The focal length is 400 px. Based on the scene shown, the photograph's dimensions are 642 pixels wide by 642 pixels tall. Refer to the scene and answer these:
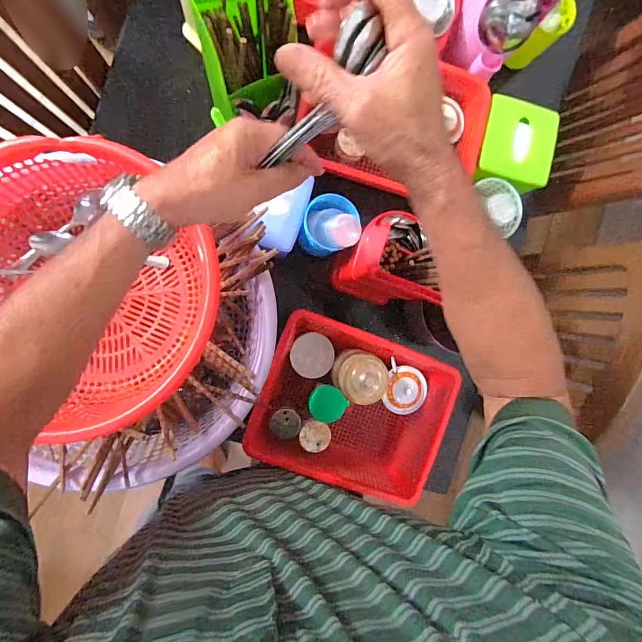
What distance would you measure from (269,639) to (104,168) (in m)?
0.558

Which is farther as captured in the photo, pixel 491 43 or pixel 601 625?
pixel 491 43

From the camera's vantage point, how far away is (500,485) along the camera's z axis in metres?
0.308

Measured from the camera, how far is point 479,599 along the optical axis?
23.9cm

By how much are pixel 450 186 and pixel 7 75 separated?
0.657 m

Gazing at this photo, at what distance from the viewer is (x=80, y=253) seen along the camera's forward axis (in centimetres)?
29.2

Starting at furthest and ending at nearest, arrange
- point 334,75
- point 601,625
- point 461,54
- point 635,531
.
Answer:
point 635,531 → point 461,54 → point 334,75 → point 601,625

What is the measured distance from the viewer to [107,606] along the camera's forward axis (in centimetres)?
24.9

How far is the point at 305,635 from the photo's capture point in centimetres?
22.6

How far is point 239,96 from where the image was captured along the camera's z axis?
1.753 feet

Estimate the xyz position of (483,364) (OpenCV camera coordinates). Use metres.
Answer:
(0.150, 0.040, 0.370)

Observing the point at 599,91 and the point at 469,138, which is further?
the point at 599,91

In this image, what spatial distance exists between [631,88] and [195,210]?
85.5 centimetres

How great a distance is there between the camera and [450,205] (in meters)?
0.293

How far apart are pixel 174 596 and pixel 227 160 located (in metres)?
0.305

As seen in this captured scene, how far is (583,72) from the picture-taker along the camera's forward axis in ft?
2.704

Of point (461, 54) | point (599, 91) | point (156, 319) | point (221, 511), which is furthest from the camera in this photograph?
point (599, 91)

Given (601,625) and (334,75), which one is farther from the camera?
(334,75)

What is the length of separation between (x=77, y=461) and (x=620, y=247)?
896 mm

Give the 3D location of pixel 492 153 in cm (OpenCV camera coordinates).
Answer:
(28.6, -28.0, 67.1)

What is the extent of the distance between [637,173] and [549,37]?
0.280 m

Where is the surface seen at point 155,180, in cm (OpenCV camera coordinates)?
(-12.6, -10.6, 30.4)

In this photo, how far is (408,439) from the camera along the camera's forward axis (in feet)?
2.367
